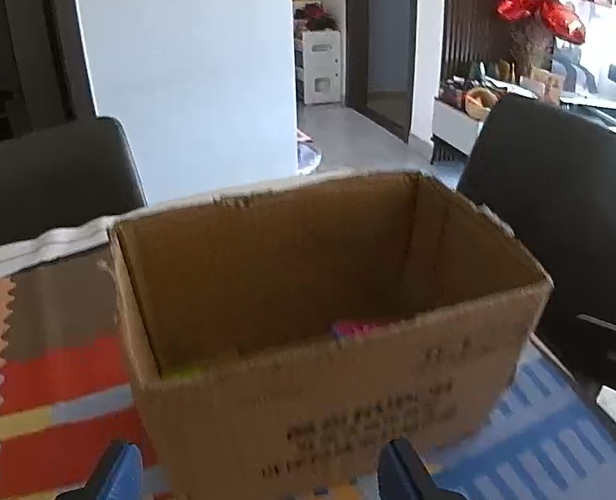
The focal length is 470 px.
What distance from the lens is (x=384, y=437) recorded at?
269 mm

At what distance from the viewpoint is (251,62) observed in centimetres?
131.4

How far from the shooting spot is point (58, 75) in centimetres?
118.1

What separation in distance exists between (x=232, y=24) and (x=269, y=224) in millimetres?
1123

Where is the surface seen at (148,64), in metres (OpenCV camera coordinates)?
(-0.427, -0.536, 1.196)

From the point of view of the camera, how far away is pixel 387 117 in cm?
331.6

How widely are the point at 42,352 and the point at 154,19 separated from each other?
1.06 m

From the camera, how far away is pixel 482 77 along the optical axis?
2.29 m

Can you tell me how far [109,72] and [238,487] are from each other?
1.22 meters

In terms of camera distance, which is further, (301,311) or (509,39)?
(509,39)

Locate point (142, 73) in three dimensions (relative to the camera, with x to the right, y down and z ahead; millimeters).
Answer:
(-445, -511, 1200)

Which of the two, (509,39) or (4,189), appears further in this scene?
(509,39)

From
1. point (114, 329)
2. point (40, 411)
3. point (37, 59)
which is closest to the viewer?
point (40, 411)

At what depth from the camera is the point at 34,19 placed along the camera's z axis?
3.607 feet

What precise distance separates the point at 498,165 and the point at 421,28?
2048 millimetres

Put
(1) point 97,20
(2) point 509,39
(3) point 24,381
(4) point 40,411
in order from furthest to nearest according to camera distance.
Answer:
1. (2) point 509,39
2. (1) point 97,20
3. (3) point 24,381
4. (4) point 40,411

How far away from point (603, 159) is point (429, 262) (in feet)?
1.60

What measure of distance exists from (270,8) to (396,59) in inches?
85.94

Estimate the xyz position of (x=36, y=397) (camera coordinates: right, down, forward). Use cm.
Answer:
(-23.7, 12.3, 34.6)

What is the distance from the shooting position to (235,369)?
188mm

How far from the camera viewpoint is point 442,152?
259.4 centimetres

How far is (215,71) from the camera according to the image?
128.7cm

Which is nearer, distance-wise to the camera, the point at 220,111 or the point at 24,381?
the point at 24,381
